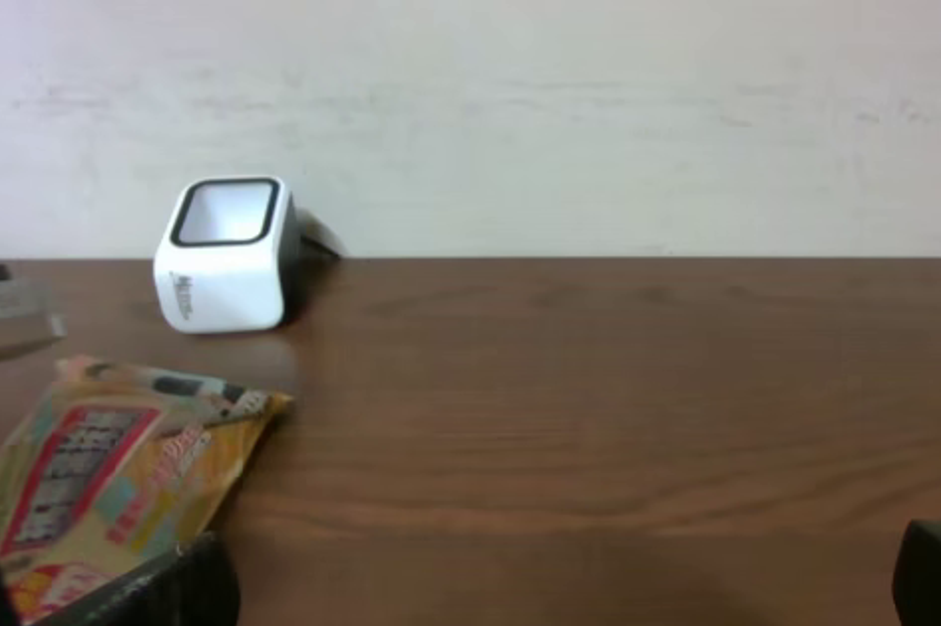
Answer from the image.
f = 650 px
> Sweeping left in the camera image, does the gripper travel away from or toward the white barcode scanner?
Toward.
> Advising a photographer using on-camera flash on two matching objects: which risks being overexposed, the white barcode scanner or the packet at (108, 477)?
The packet.
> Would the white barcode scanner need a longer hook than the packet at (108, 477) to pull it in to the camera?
Yes.
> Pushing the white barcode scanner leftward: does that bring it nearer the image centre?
No.
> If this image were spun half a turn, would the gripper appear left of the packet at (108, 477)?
Yes.
